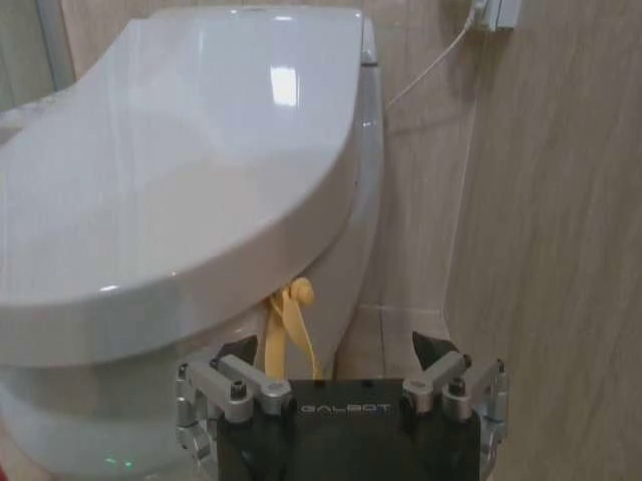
Estimate the distance that separates the point at x=403, y=320 and the point at x=452, y=71.
A. 15.2 cm
B. 45.6 cm
C. 31.6 cm
D. 21.9 cm
B
What depth would a depth sensor at the camera report for the point at x=397, y=71?
A. 115.1 cm
B. 70.1 cm
C. 310.6 cm
D. 189.1 cm
B
Depth estimate for the point at x=443, y=226, please.
A. 115.3 cm
B. 52.5 cm
C. 35.4 cm
D. 77.8 cm
D
Say whether the point at x=452, y=71 is located less than 90 cm from the camera that shot this.
A. No
B. Yes
B
How far away from the viewer does the point at x=579, y=307 sit?
A. 58.4 cm
B. 91.9 cm
C. 37.1 cm
D. 144.6 cm
C
For this image, determine the depth of the point at x=403, y=320.
A. 9.3 cm
B. 84.3 cm
C. 40.4 cm
D. 19.3 cm
B
Please report the distance between the lens and the point at x=602, y=270.
A. 34.4 cm
B. 72.4 cm
C. 152.5 cm
A
How much distance lies between the point at x=602, y=270 and the point at x=234, y=27, point to point?
A. 107.2 cm
B. 49.6 cm
B
